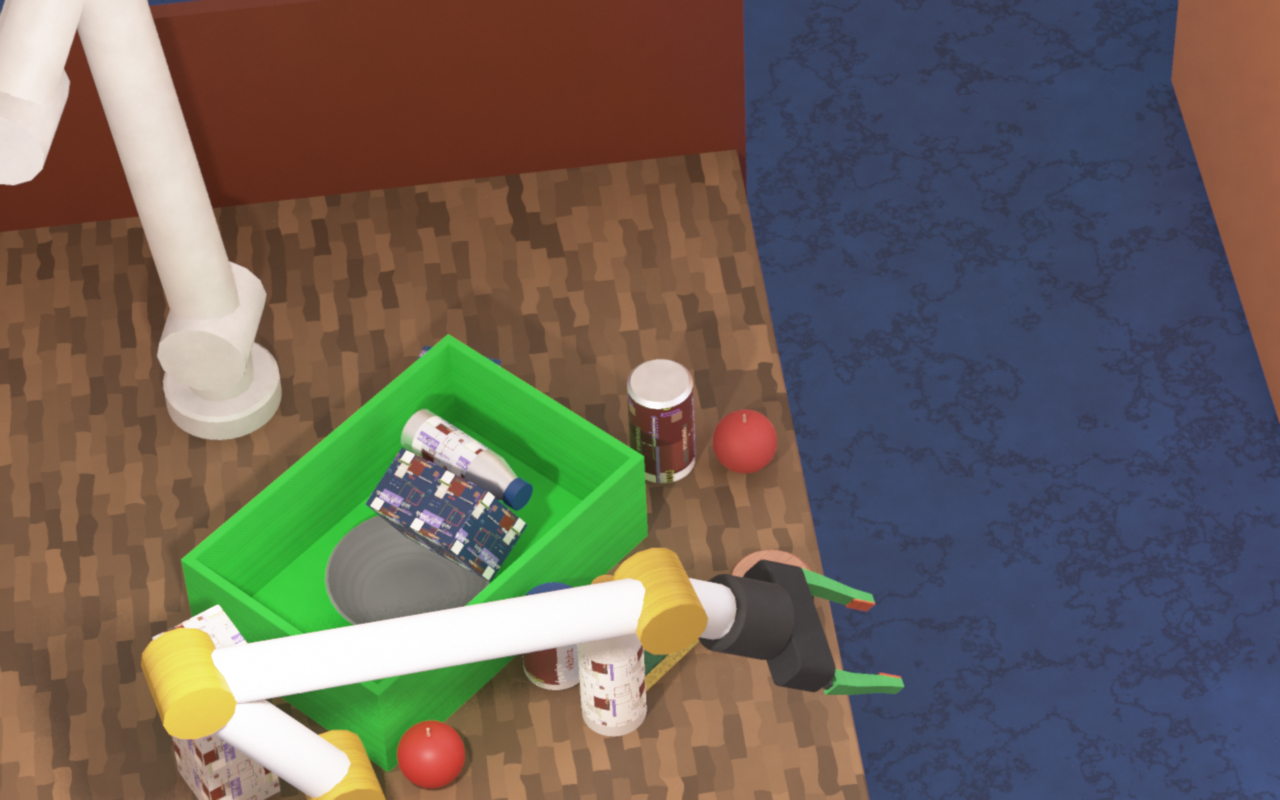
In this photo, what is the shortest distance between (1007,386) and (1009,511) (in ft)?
0.678

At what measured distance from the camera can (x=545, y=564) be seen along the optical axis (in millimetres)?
3804

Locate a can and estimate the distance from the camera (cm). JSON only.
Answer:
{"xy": [662, 419], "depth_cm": 391.2}

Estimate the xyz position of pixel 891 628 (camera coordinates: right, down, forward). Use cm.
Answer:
(30.1, 27.3, 471.4)

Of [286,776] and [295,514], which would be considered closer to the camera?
[286,776]

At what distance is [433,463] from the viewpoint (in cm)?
384.4

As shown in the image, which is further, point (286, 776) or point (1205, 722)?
point (1205, 722)

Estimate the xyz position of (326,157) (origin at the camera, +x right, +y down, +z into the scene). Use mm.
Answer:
(-337, -261, 4240)

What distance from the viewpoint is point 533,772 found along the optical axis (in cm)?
375.3

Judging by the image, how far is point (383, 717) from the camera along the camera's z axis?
3.698 m

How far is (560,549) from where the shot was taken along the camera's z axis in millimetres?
3813

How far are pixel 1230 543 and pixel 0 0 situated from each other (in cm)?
191.5

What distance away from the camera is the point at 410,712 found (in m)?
3.735

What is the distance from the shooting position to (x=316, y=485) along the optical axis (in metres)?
3.898

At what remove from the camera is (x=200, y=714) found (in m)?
3.369

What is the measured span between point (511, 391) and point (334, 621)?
0.952 ft

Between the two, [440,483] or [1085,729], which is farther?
[1085,729]

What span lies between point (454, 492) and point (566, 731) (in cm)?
25.5
